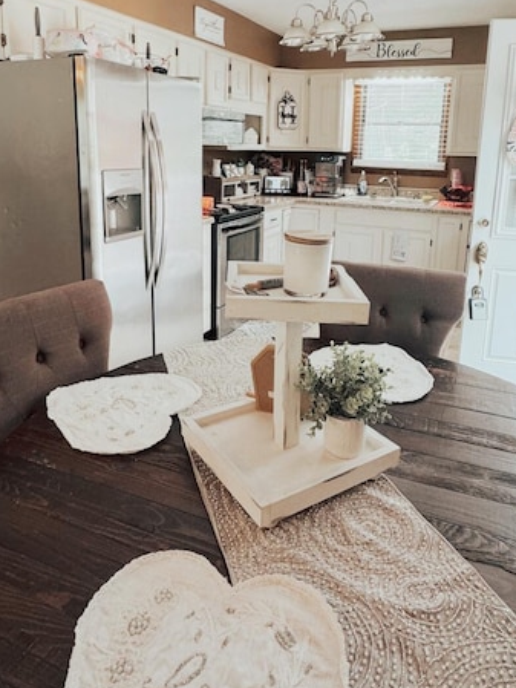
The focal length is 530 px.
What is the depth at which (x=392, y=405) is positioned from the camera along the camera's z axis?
1.34 metres

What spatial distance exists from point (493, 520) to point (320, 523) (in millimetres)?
302

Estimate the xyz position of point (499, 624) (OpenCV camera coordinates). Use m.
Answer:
(0.33, 0.36, 0.79)

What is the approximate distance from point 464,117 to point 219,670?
4.71 m

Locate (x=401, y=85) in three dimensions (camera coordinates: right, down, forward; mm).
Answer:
(1358, -2452, 4553)

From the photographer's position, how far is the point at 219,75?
3760 mm

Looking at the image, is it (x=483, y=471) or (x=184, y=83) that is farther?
(x=184, y=83)

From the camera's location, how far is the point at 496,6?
3.66 metres

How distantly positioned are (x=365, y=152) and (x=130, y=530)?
186 inches

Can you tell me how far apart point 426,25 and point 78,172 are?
12.5 feet

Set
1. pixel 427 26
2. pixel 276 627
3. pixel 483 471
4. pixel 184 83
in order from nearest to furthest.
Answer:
1. pixel 276 627
2. pixel 483 471
3. pixel 184 83
4. pixel 427 26

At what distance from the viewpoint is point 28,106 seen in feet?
6.78

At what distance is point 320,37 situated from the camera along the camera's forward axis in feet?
8.79

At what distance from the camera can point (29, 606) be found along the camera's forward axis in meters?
0.81

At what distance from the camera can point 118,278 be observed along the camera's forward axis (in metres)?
2.40

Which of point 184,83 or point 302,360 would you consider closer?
point 302,360

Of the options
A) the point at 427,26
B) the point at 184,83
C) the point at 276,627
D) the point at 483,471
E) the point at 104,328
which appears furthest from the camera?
the point at 427,26

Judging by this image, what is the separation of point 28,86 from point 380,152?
365 cm

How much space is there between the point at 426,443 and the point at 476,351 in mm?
1920

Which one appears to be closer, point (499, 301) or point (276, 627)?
point (276, 627)

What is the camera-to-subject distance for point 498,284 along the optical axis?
109 inches

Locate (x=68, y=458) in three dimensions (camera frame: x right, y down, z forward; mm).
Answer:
(-377, 212, 1119)

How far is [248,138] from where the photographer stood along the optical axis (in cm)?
448
